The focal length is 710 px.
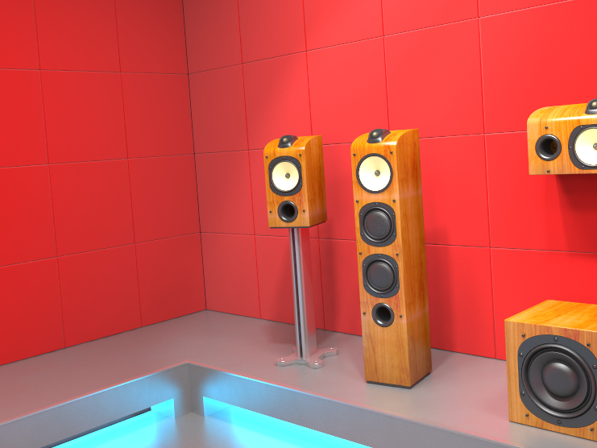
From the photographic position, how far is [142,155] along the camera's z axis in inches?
165

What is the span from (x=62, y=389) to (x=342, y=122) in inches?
72.9

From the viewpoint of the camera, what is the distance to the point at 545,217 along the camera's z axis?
9.81 ft

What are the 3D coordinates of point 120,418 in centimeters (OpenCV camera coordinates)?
(-85, 93, 344)

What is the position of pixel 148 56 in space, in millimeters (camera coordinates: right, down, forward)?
(-895, -998, 4205)

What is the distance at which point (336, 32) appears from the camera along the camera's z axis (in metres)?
3.60

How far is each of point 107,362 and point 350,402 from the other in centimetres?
138

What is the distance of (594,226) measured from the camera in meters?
2.86

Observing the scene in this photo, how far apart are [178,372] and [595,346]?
6.29 feet

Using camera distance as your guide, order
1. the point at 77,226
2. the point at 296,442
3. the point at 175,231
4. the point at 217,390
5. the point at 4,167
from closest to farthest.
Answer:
the point at 296,442 < the point at 217,390 < the point at 4,167 < the point at 77,226 < the point at 175,231

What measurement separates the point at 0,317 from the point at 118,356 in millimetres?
631

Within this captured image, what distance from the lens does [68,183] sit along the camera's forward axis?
12.6 ft

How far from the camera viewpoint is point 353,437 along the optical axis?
2.80 meters

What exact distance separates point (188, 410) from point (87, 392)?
56cm

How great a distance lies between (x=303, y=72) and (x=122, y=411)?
1921 mm

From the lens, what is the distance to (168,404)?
136 inches

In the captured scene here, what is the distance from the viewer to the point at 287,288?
160 inches

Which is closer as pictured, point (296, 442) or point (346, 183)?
point (296, 442)

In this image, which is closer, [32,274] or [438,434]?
[438,434]

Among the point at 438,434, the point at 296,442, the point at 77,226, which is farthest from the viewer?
the point at 77,226

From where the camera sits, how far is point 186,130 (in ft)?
14.5

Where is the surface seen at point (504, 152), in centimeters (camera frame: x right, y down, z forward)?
(88, -31, 307)
